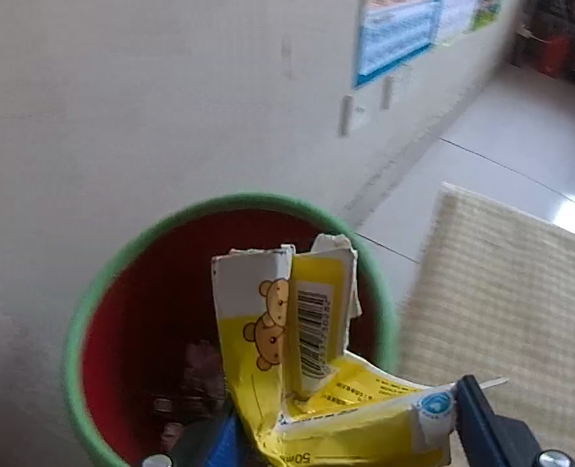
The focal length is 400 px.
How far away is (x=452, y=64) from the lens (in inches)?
44.47

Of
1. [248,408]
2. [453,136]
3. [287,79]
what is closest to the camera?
[248,408]

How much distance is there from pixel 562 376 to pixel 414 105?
905 mm

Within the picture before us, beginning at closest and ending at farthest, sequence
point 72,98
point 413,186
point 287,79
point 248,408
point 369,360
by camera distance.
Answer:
point 248,408 → point 369,360 → point 72,98 → point 287,79 → point 413,186

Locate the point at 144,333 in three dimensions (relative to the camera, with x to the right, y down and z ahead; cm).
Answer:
(-13.7, 9.0, 35.6)

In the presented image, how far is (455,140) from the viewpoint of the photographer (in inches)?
51.66

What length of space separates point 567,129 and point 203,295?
5.900ft

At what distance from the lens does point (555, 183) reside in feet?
3.825

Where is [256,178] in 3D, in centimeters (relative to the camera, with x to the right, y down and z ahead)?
(-4.7, -8.1, 58.6)

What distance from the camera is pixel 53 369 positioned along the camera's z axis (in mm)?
383

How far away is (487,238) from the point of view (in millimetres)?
353

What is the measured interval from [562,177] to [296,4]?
1209 mm

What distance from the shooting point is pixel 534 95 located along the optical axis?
1687mm

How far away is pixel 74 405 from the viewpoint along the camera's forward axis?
22.4 cm

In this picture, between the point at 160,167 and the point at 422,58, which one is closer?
the point at 160,167

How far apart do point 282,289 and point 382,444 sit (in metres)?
0.051

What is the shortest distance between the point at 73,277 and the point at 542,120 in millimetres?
1842

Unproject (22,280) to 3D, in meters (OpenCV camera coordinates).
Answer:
(-0.255, 0.034, 0.322)

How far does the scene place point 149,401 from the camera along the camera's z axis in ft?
1.134

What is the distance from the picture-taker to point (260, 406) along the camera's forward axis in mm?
102

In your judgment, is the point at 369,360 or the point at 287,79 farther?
the point at 287,79

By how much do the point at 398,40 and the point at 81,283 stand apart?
73.6 centimetres

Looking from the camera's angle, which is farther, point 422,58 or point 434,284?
point 422,58
